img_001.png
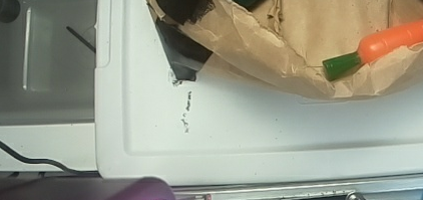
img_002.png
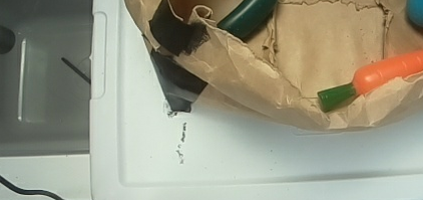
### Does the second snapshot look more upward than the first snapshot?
Yes.

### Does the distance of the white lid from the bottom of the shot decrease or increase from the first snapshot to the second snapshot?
Decrease.

